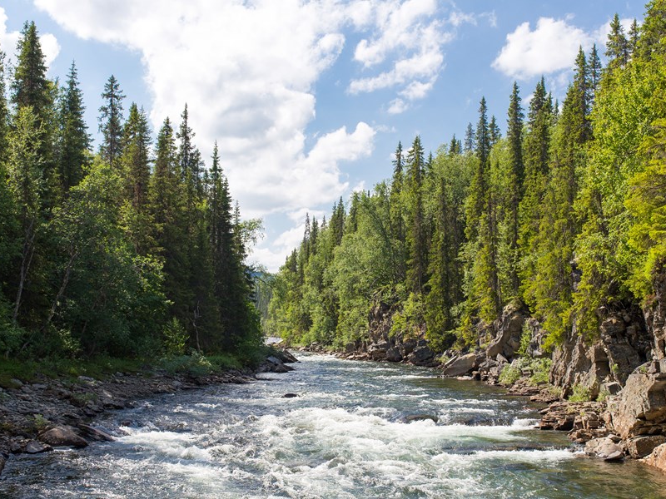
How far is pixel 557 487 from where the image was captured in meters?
13.5

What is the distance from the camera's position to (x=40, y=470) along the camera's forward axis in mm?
14174

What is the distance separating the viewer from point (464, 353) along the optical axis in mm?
50541

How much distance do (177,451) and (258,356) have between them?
1401 inches

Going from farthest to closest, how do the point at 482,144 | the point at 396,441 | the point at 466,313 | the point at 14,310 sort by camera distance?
the point at 482,144 > the point at 466,313 > the point at 14,310 > the point at 396,441

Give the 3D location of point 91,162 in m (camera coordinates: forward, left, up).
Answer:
(38.33, 17.04, 6.14)

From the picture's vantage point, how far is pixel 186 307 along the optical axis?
4503 centimetres

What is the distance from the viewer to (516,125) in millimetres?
57135

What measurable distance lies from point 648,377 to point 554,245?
1977cm

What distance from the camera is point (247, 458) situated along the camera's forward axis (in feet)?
53.8

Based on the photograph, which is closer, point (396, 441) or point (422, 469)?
point (422, 469)

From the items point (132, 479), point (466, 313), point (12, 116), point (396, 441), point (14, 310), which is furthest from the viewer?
point (466, 313)

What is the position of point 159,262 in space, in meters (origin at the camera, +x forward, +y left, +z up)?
(42.59, 13.62, -1.01)

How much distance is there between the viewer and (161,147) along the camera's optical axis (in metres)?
46.8

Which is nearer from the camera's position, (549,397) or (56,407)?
(56,407)

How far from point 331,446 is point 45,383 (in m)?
13.9

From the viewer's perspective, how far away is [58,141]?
40.4m

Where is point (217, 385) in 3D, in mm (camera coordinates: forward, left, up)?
(36861, 7837, -9270)

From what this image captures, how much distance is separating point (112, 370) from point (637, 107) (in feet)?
102

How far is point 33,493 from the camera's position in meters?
12.3

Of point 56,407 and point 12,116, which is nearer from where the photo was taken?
point 56,407

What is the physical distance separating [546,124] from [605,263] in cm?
3288

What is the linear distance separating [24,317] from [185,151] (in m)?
31.9
